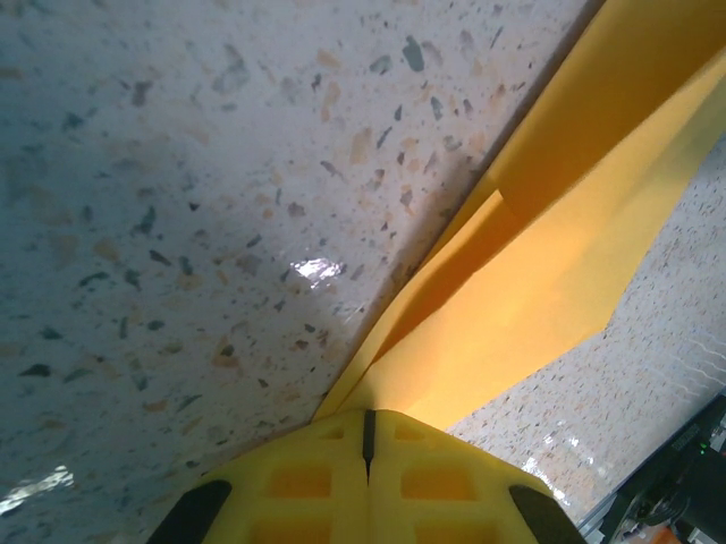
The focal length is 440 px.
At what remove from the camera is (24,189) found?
0.143 feet

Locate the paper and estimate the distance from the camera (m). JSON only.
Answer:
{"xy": [545, 273], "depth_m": 0.110}

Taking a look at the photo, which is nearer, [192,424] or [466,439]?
[192,424]

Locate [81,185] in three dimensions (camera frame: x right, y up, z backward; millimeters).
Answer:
(-30, 9, -46)

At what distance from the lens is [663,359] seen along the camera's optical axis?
0.229m

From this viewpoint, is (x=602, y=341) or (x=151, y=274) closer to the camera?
(x=151, y=274)

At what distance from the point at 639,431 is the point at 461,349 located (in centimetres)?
24.1

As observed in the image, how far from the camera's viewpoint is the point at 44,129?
43 mm

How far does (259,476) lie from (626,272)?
0.133 metres

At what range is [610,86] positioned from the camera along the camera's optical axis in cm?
8.5

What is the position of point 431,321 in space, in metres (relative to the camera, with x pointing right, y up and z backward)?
(0.014, -0.010, -0.090)

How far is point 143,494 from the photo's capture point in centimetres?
6.8

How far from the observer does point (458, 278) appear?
0.288 ft

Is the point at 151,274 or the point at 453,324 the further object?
the point at 453,324

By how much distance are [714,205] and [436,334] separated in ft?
0.495

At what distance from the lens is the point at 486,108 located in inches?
2.99

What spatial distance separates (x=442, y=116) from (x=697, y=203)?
140mm

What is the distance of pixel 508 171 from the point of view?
0.274 ft
